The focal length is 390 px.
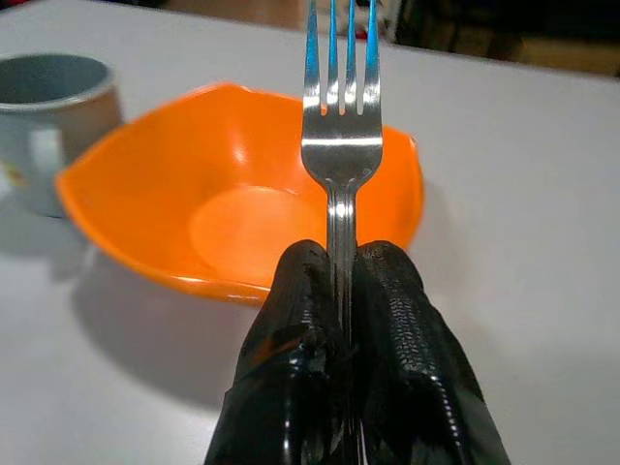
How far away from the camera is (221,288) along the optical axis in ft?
0.525

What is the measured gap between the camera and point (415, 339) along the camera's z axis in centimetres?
6.2

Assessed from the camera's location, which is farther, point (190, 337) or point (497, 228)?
point (497, 228)

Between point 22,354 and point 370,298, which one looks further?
point 22,354

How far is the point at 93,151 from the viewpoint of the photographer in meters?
0.214

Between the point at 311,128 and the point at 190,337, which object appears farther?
the point at 190,337

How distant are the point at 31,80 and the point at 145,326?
168 millimetres

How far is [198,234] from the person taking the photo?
0.246m

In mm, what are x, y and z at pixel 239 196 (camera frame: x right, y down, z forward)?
(-49, -25, 274)

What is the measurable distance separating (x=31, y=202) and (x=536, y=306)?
30.6 centimetres

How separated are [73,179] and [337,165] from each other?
15.0 cm

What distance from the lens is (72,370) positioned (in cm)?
18.1

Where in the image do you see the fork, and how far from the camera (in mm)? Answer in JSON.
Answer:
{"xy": [341, 126], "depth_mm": 122}

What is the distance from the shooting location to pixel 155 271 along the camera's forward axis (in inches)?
6.43

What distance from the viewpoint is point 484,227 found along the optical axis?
27.7cm

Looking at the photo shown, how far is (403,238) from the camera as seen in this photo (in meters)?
0.197

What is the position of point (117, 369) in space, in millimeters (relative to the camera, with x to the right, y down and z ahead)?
(-89, 64, 182)

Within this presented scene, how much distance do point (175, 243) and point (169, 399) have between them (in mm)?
91
